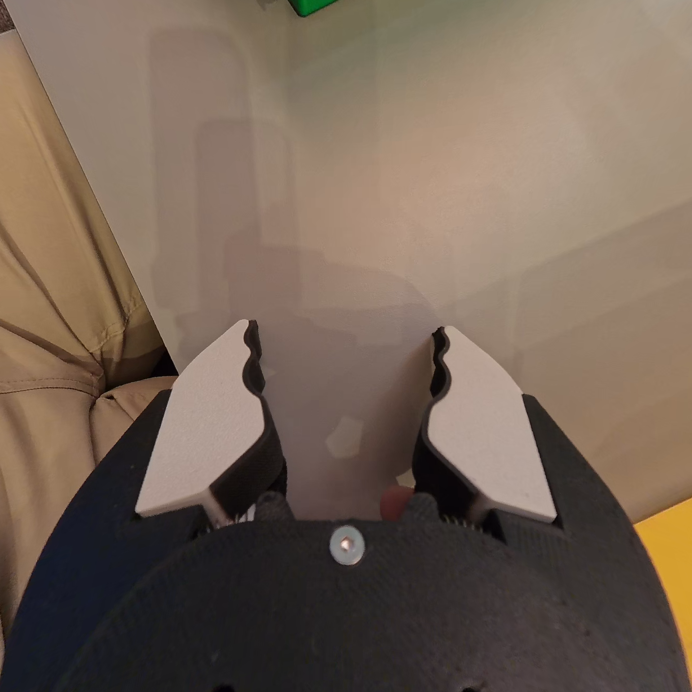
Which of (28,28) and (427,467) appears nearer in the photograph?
(427,467)

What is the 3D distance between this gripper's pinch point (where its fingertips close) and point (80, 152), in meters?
0.164

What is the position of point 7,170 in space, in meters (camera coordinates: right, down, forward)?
(-0.199, -0.103, 0.170)

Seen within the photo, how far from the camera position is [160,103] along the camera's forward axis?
0.154m

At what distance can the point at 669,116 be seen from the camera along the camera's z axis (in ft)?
0.517

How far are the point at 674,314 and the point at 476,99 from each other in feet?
0.495

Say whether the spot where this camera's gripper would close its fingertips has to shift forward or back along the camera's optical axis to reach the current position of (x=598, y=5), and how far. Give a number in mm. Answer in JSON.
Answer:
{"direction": "forward", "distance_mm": 21}

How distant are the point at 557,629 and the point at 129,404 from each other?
0.235m

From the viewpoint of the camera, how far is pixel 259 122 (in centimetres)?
15.4

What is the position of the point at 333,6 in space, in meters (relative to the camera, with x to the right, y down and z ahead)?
(-0.007, -0.189, 0.162)

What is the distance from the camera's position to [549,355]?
0.468ft

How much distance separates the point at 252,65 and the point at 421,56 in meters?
0.092

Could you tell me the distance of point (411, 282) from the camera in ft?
0.479

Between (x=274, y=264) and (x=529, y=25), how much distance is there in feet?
0.644

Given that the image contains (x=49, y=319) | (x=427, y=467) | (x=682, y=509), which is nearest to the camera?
(x=427, y=467)

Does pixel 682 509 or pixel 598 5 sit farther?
pixel 598 5

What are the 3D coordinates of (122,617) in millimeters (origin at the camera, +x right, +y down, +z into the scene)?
(-32, 39, 41)

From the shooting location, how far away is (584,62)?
0.160 m

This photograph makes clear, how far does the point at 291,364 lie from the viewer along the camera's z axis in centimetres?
14.1

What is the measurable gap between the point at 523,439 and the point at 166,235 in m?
0.173

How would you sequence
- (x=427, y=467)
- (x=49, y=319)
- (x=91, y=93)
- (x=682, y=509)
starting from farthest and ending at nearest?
(x=49, y=319) → (x=91, y=93) → (x=682, y=509) → (x=427, y=467)

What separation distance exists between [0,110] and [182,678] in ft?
0.920

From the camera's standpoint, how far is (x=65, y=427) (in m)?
0.170

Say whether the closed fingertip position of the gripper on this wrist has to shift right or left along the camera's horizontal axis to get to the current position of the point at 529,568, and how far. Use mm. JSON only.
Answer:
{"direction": "right", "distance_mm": 29}

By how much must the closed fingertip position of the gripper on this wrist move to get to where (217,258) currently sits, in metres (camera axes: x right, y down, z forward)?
(-0.065, -0.034, 0.002)

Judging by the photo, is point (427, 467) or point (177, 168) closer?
point (427, 467)

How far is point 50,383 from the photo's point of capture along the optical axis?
18.1cm
